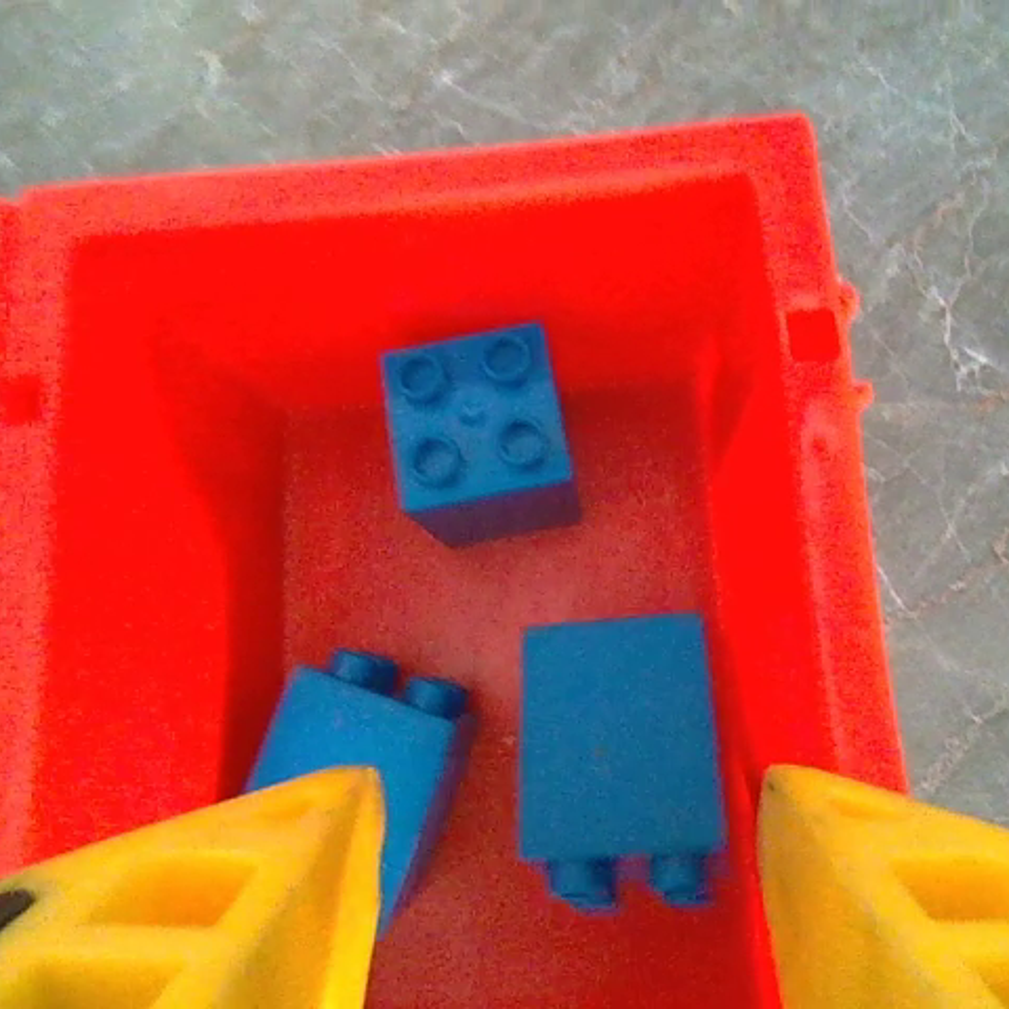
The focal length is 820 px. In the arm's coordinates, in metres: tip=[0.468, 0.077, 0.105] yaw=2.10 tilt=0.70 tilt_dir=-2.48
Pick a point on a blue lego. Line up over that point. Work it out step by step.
Blue lego: at (484, 471)
Spot straight below the gripper: (600, 773)
Error right in the image: about -0.021 m
Error up in the image: about 0.052 m
Image right, in the arm's axes = (cos(yaw), sin(yaw)) = (cos(2.10), sin(2.10)) = (-0.505, 0.863)
Image up, in the arm's axes = (-sin(yaw), cos(yaw)) = (-0.863, -0.505)
Move = error right * image right + error up * image up = -0.021 * (-0.505, 0.863) + 0.052 * (-0.863, -0.505) = (-0.034, -0.044) m
New position = tip + move = (0.468, 0.077) + (-0.034, -0.044) = (0.434, 0.033) m
Distance to move = sqrt((-0.034)^2 + (-0.044)^2) = 0.056 m
Already lined up (within 0.02 m)? 0.056 >= 0.02, so no
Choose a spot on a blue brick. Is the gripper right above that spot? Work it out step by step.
Blue brick: at (339, 715)
Spot straight below the gripper: (600, 773)
Error right in the image: about -0.048 m
Error up in the image: about 0.009 m
Image right, in the arm's axes = (cos(yaw), sin(yaw)) = (cos(2.10), sin(2.10)) = (-0.505, 0.863)
Image up, in the arm's axes = (-sin(yaw), cos(yaw)) = (-0.863, -0.505)
Move = error right * image right + error up * image up = -0.048 * (-0.505, 0.863) + 0.009 * (-0.863, -0.505) = (0.016, -0.046) m
New position = tip + move = (0.468, 0.077) + (0.016, -0.046) = (0.484, 0.031) m
Distance to move = sqrt(0.016^2 + (-0.046)^2) = 0.049 m
Lined up (within 0.02 m)? 0.049 >= 0.02, so no
